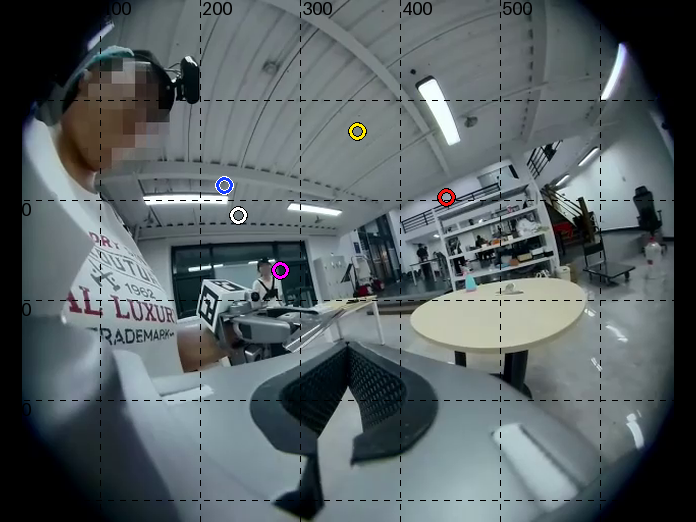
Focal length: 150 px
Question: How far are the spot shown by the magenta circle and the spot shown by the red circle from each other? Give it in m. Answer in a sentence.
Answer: From the spot shown by the magenta circle to the spot shown by the red circle it is 6.2 metres.

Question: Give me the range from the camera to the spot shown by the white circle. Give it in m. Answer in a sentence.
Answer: The spot shown by the white circle lies at roughly 2.7 metres from the camera.

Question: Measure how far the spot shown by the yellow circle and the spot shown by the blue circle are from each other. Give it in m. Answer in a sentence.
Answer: The distance of the spot shown by the yellow circle from the spot shown by the blue circle is about 2.1 metres.

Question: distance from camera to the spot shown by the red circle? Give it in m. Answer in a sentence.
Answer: The camera sees the spot shown by the red circle at a depth of 4.9 metres.

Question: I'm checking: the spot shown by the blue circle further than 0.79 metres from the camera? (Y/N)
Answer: Y

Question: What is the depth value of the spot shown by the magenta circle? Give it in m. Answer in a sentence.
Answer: The distance from the camera to the spot shown by the magenta circle comes out to 3.9 metres.

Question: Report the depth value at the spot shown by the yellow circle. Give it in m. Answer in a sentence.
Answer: The distance from the camera to the spot shown by the yellow circle comes out to 1.6 metres.

